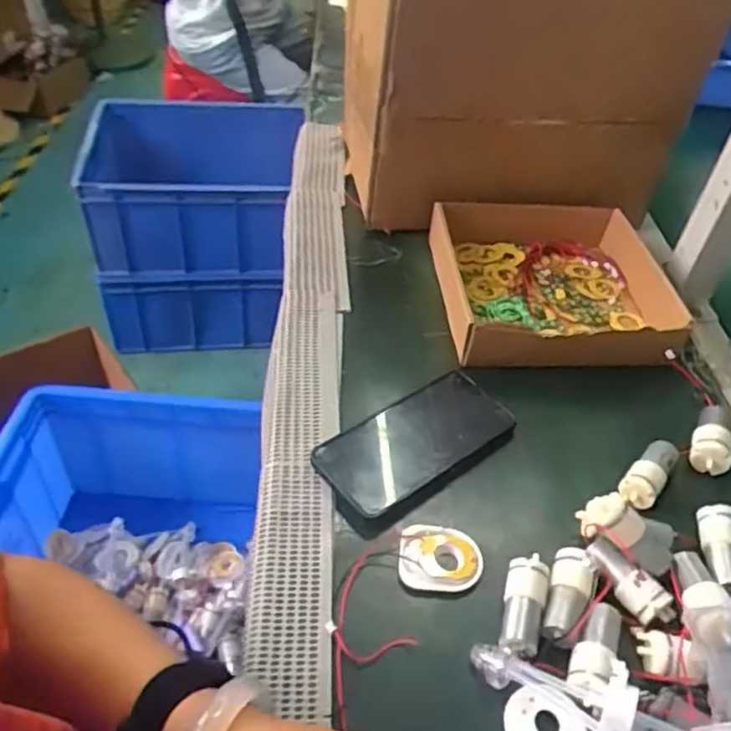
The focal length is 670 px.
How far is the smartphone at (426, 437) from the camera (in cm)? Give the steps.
Opposite edges: (332, 489), (483, 390)
True size parallel to the image plane ≈ 14.5 cm
Size in the image = √((483 - 332)² + (489 - 390)²) = 181 px
Distance from the camera = focal length × true size / size in the image = 670 × 14.5 / 181 = 53.7 cm
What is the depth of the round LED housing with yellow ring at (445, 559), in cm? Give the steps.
Opposite edges: (398, 559), (483, 559)
True size parallel to the image plane ≈ 6.0 cm
Size in the image = 483 - 398 = 85 px
Distance from the camera = focal length × true size / size in the image = 670 × 6.0 / 85 = 47.3 cm
